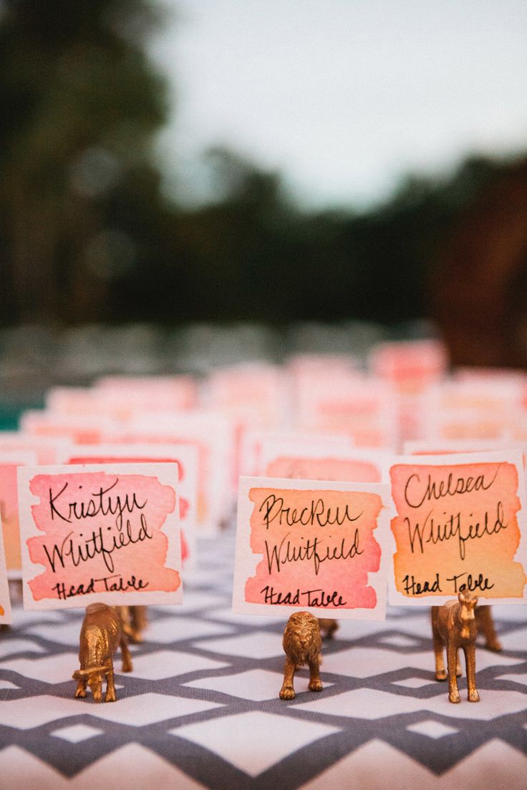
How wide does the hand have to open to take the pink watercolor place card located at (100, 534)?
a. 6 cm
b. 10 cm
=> a
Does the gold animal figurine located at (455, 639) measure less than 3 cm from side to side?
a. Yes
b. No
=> a
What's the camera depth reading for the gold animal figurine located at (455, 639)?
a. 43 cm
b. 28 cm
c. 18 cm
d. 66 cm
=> a
